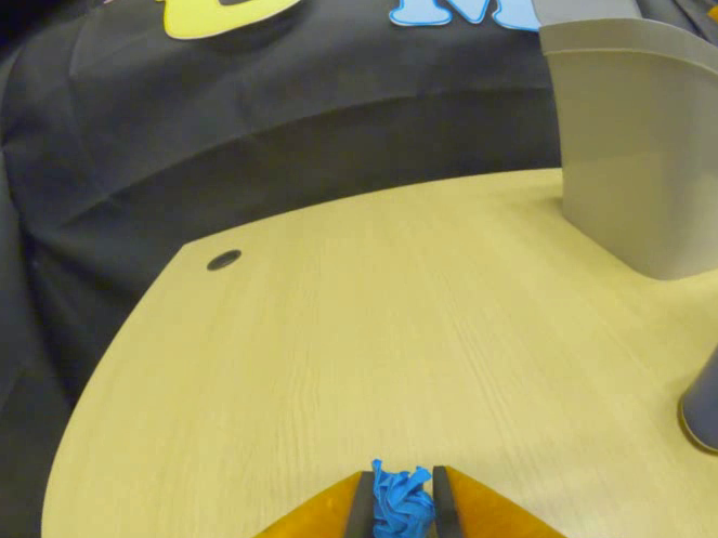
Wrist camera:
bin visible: YES.
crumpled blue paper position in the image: (402,520)
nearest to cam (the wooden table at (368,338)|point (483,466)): point (483,466)
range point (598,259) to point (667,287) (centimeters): 8.6
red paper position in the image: Not visible.
